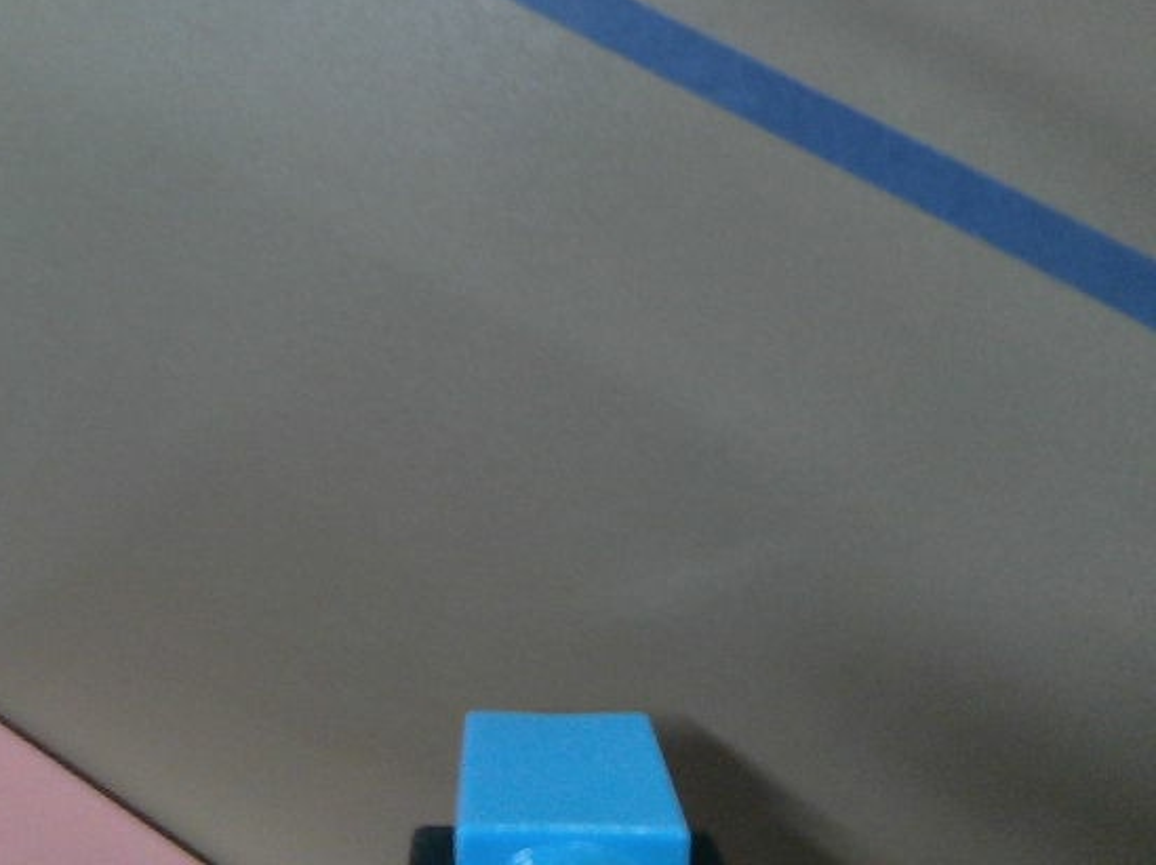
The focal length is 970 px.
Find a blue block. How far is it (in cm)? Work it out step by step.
Location: (559, 790)
Endpoints: (460, 788), (672, 788)
Size in pixels = 672 - 460 = 212 px
Actual size ≈ 2.9 cm
Depth = focal length × actual size / size in pixels = 970 × 2.9 / 212 = 13.3 cm
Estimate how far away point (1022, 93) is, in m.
0.165
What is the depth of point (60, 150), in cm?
21.5
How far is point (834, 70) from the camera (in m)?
0.173
